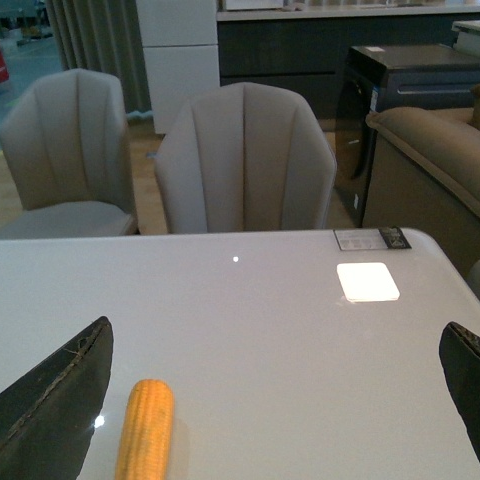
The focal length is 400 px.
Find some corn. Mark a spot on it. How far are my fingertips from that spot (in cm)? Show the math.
Where the fingertips would meet: pixel (274, 334), depth ≈ 10.0 cm
Corn: pixel (144, 449), depth ≈ 37.0 cm
Forward = object depth − fingertip depth = 37.0 − 10.0 = 27.0 cm
Right of the fingertips ≈ -10.0 cm
Down from the fingertips ≈ 16.9 cm
Total distance = √(forward² + right² + down²) = √(27.0² + (-10.0)² + 16.9²) = 33.4 cm
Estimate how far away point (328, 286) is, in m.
0.682
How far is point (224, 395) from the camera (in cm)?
49.3
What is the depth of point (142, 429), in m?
0.385
